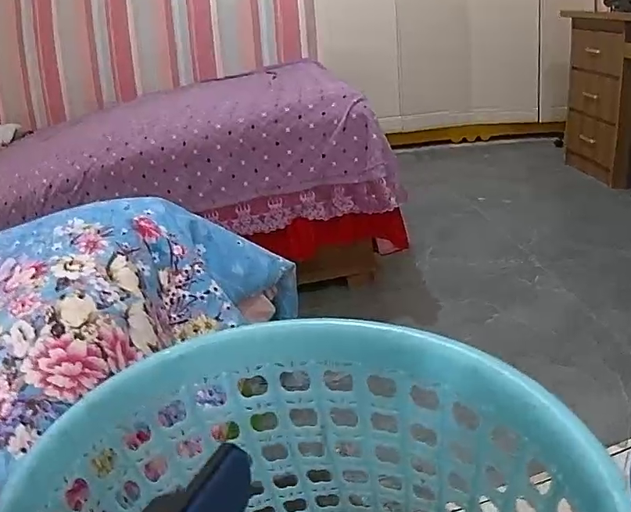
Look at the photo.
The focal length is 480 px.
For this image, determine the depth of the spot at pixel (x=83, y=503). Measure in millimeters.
Approx. 193 millimeters
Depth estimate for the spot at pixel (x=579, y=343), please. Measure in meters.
Approx. 0.895 meters
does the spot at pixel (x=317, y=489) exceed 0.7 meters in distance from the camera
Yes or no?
No
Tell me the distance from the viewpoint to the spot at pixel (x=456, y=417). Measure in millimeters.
Approx. 202 millimeters
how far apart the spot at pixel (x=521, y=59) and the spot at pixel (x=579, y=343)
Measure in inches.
Approx. 76.4 inches
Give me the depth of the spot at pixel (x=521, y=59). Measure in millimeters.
Approx. 2275 millimeters
